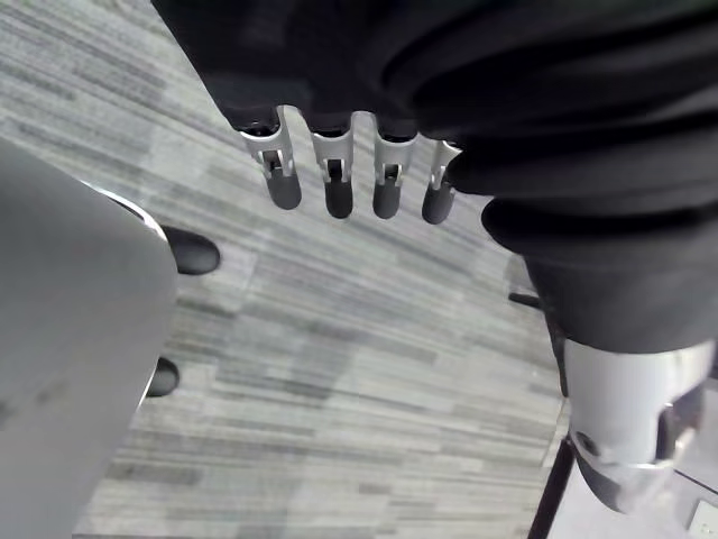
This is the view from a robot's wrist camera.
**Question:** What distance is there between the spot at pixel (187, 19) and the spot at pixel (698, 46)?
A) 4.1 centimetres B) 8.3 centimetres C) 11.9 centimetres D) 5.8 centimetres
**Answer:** B

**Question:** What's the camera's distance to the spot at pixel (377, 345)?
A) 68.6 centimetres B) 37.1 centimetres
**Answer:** A

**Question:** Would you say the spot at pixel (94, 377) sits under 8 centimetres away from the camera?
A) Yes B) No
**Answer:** B

